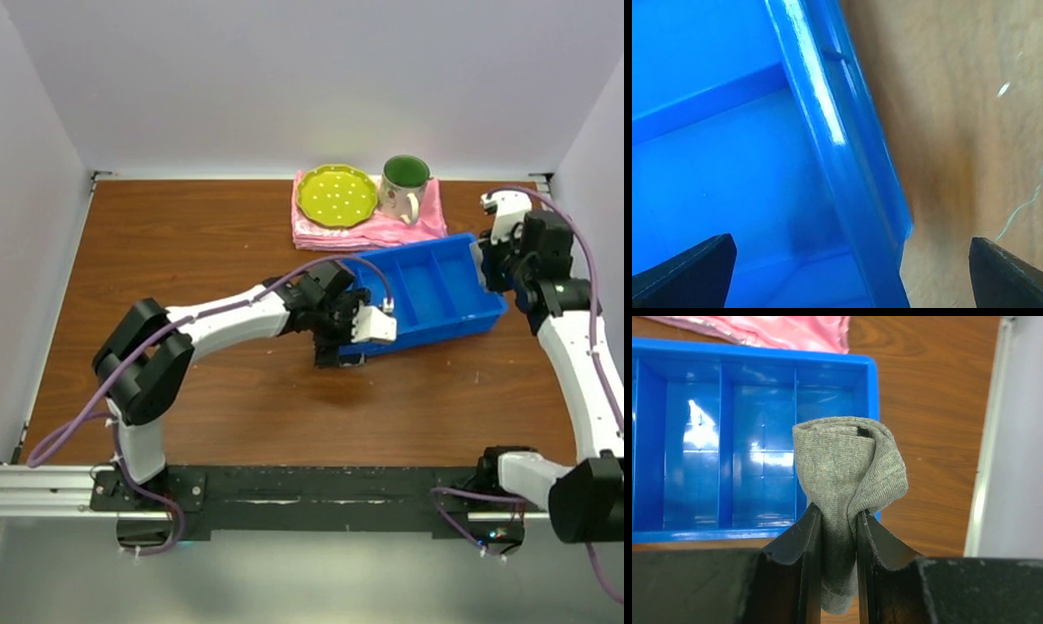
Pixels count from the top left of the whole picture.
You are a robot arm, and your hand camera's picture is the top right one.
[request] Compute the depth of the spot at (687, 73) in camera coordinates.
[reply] 8.0 inches
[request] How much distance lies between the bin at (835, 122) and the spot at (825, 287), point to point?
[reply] 3.1 inches
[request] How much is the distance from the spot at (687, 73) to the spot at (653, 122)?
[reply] 1.1 inches
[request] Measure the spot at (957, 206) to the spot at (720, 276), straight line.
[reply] 4.2 inches
